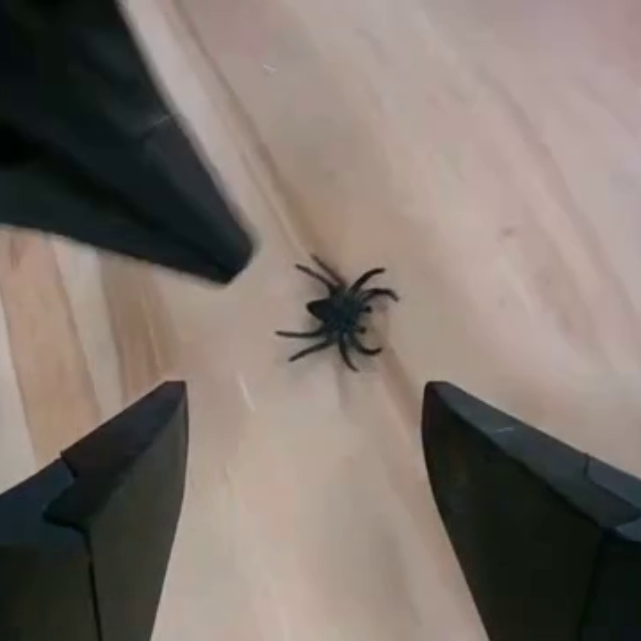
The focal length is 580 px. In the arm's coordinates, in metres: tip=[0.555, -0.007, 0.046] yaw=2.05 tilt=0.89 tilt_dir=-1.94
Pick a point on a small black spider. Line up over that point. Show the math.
Small black spider: at (340, 310)
Where the gripper would land: (406, 425)
Offset right in the picture ≈ -0.016 m
Offset up in the picture ≈ 0.030 m
Picture right, in the arm's axes = (cos(yaw), sin(yaw)) = (cos(2.05), sin(2.05)) = (-0.461, 0.887)
Picture up, in the arm's axes = (-sin(yaw), cos(yaw)) = (-0.887, -0.461)
Move = offset right × picture right + offset up × picture up = -0.016 × (-0.461, 0.887) + 0.030 × (-0.887, -0.461) = (-0.019, -0.028) m
New position = tip + move = (0.555, -0.007) + (-0.019, -0.028) = (0.536, -0.035) m
Length of the move = √((-0.019)² + (-0.028)²) = 0.034 m
Lined up already (within 0.02 m)? 0.034 ≥ 0.02, so no
